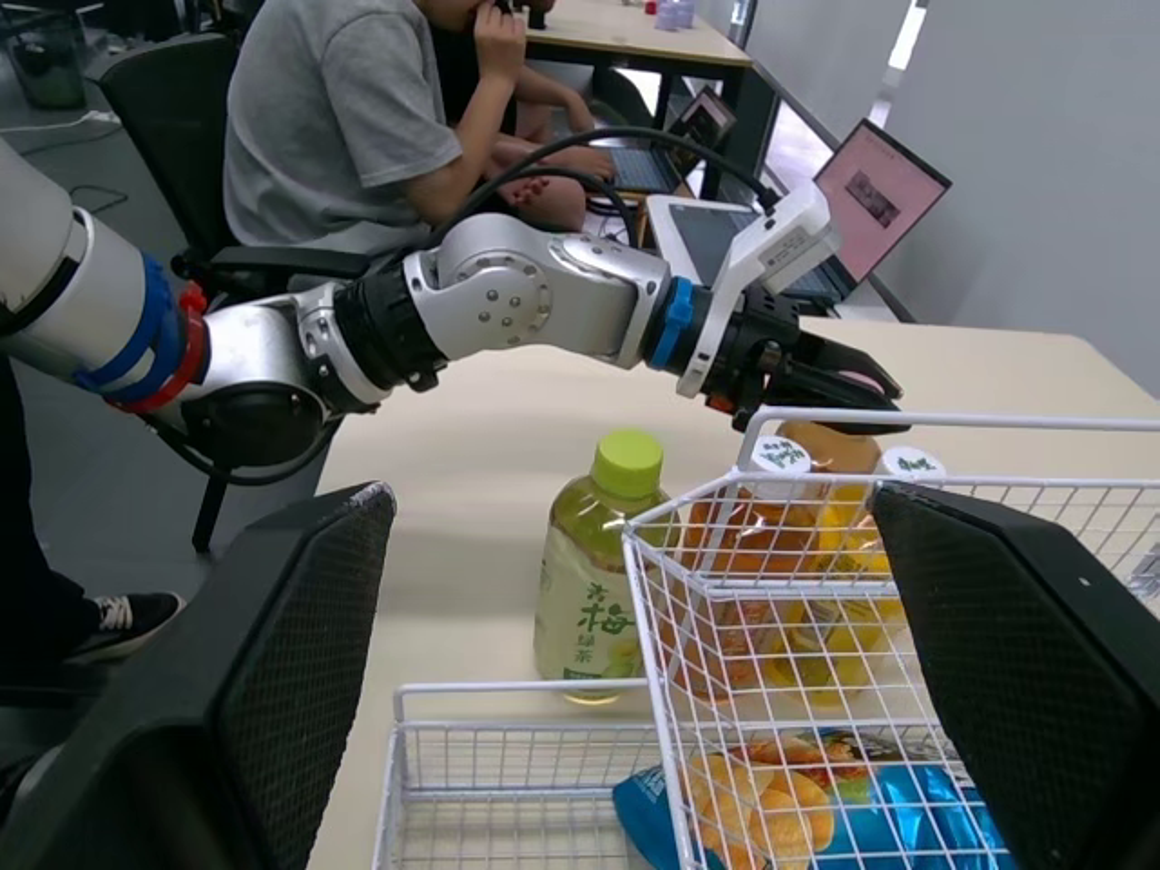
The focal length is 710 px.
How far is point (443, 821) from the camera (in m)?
0.33
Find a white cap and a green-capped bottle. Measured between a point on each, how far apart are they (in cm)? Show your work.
White cap: at (783, 457), depth ~ 31.7 cm
Green-capped bottle: at (586, 617), depth ~ 34.7 cm
Difference in the image plane ~ 11.8 cm
Depth difference = 34.7 - 31.7 = 3.0 cm
Distance = sqrt(difference in the image plane**2 + depth difference**2) = sqrt(11.8**2 + 3.0**2) = 12.2 cm
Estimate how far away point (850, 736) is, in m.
0.32
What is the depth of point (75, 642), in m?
1.05
